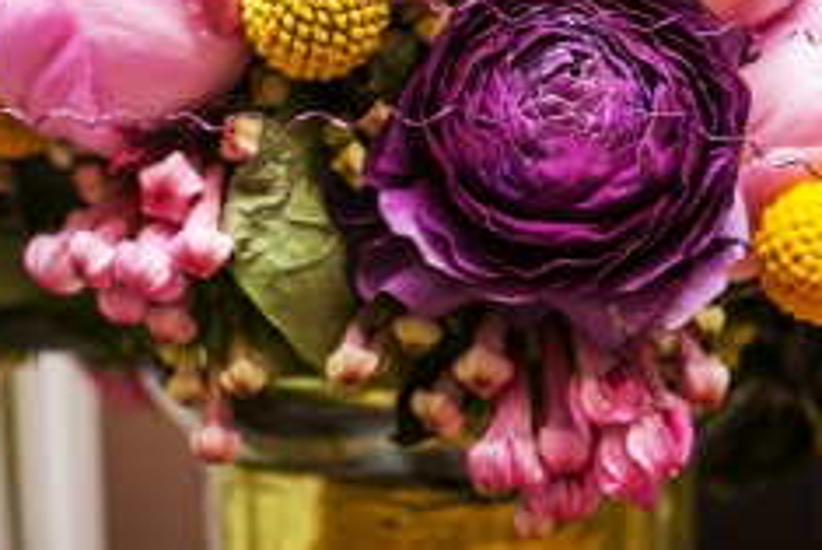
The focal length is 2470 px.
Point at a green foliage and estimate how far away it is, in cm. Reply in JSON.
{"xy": [292, 239], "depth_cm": 46.9}
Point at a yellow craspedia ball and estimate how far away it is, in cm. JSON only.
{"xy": [316, 5], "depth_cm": 45.7}
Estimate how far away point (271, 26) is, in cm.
45.9
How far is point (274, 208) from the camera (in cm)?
47.0
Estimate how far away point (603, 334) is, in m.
0.458
